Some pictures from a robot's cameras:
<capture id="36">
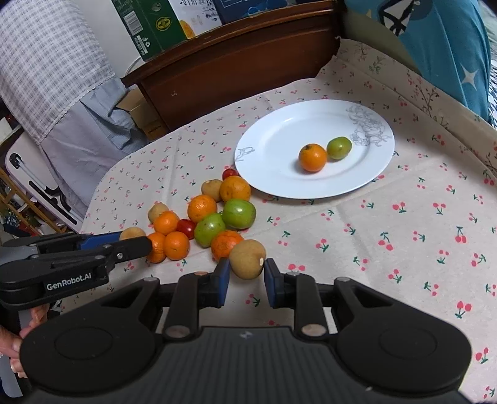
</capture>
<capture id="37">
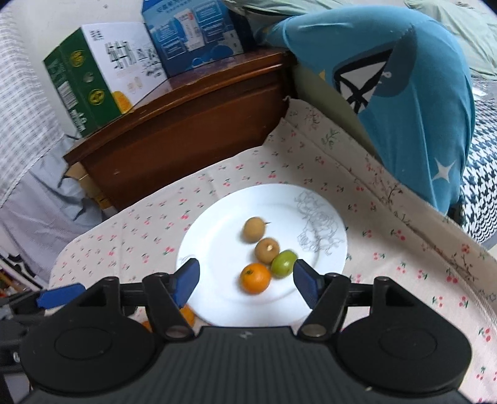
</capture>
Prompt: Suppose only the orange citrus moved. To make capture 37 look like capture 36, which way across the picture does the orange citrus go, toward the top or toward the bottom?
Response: toward the top

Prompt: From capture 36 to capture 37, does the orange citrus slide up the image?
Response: no

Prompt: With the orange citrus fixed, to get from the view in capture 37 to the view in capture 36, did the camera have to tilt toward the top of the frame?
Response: no

